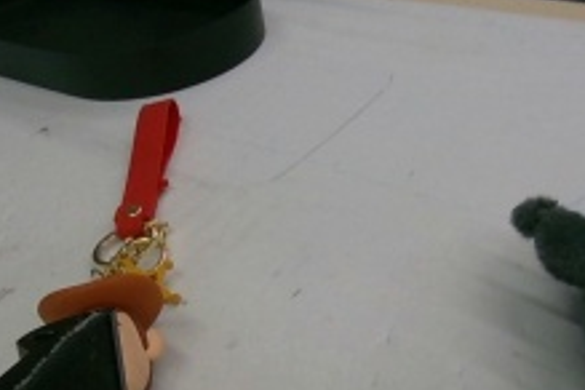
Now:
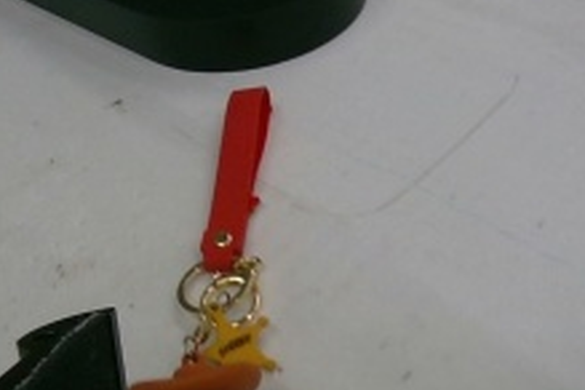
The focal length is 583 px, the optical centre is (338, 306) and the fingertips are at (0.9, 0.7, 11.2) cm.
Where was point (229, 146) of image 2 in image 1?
[140, 145]
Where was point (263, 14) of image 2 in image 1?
[168, 44]
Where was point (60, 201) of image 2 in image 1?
out of view
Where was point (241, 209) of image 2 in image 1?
[151, 189]
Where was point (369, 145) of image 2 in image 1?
[266, 135]
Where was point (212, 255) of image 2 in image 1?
[124, 223]
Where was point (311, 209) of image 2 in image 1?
[214, 185]
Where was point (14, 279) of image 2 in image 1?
out of view
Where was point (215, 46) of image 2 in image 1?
[128, 75]
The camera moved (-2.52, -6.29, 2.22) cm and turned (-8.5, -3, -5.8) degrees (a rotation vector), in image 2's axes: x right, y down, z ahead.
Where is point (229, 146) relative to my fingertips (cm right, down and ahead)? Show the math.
Same point in image 1: (140, 145)
Lens distortion: small
With the camera's turn undone = (140, 145) rotated by (8.5, 3, 5.8) degrees = (186, 32)
Shift in y = 32 - 146 = -114 px
Pixels from centre = 32 - 306 = -274 px
Depth = (focal length * move down - pixels from centre * move ahead) / shift = (583 * (-6.29) - (-274) * 2.22) / (-114) = (-3667.07 - (-608.28)) / (-114) = -3058.79 / (-114) = 26.8 cm
Right of the camera = (x - centre x) * depth / focal length = (229 - 338) * 26.8 / 583 = -5.0 cm
Down from the camera = (y - centre y) * depth / focal length = (146 - 306) * 26.8 / 583 = -7.4 cm
From the fingertips = (right, down, depth) - fingertips = (-5.0, -7.4, 26.8) - (0.9, 0.7, 11.2) = (-5.9, -8.1, 15.6) cm
Would closing now pinch that exact spot? no
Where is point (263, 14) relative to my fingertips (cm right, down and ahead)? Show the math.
Same point in image 1: (168, 44)
Lens distortion: small
With the camera's turn undone = (168, 44) rotated by (8.5, 3, 5.8) degrees = (221, -80)
Shift in y = -80 - 14 = -94 px
Pixels from centre = -80 - 306 = -386 px
Depth = (focal length * move down - pixels from centre * move ahead) / shift = (583 * (-6.29) - (-386) * 2.22) / (-94) = (-3667.07 - (-856.92)) / (-94) = -2810.15 / (-94) = 29.9 cm
Right of the camera = (x - centre x) * depth / focal length = (263 - 338) * 29.9 / 583 = -3.8 cm
Down from the camera = (y - centre y) * depth / focal length = (14 - 306) * 29.9 / 583 = -15.0 cm
From the fingertips = (right, down, depth) - fingertips = (-3.8, -15.0, 29.9) - (0.9, 0.7, 11.2) = (-4.7, -15.7, 18.7) cm
Would closing now pinch that exact spot? no
